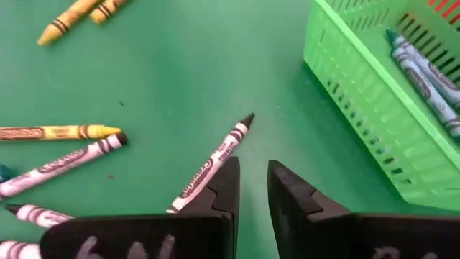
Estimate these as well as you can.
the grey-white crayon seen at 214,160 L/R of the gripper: Left.
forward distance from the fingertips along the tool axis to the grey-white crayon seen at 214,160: 3.6 cm.
